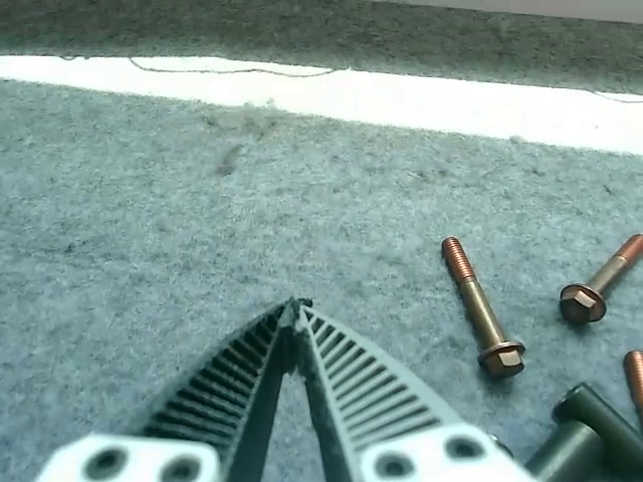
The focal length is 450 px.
### I'm trying to figure out if the surface at (427, 458) or the surface at (518, 70) is closer to the camera. Which?
the surface at (427, 458)

### Nearer to camera: the surface at (592, 74), or the surface at (18, 250)?
the surface at (18, 250)

### How do the surface at (515, 379) and the surface at (128, 51) compare, which is closer to the camera?
the surface at (515, 379)

### Can you tell how far the surface at (274, 319) is from the camera? Round it.
12 cm

### need distance the surface at (274, 319) to the surface at (592, 74)
Round it.
36 cm

